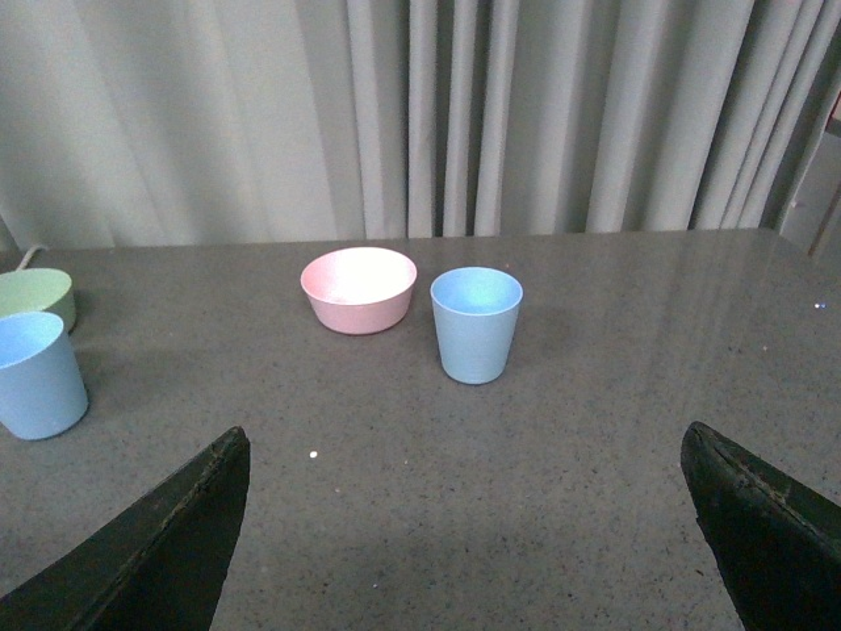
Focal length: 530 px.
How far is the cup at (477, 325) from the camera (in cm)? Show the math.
True span ≈ 10.3 cm
Opposite edges: (477, 267), (477, 384)
Span in the image = 384 - 267 = 117 px
Distance from the camera = focal length · true span / span in the image = 530 · 10.3 / 117 = 46.7 cm
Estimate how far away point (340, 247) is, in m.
0.694
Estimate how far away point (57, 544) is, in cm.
33.4
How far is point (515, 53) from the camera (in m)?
0.587
